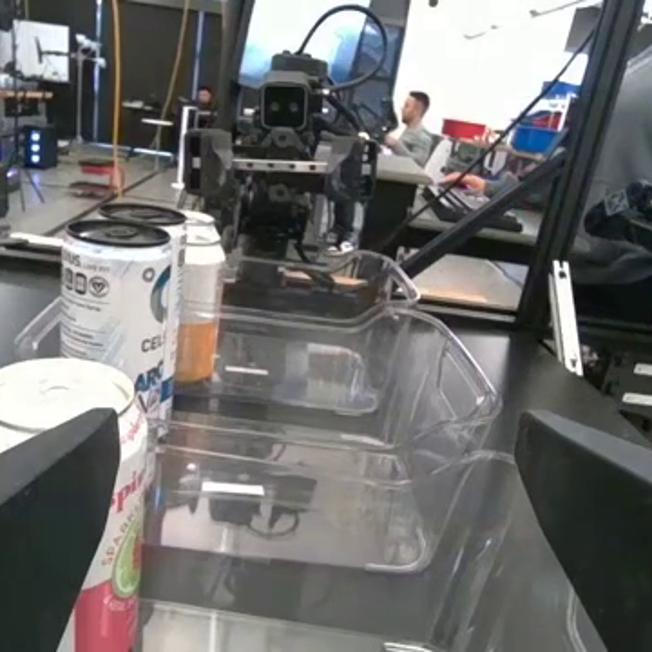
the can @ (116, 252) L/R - Left.
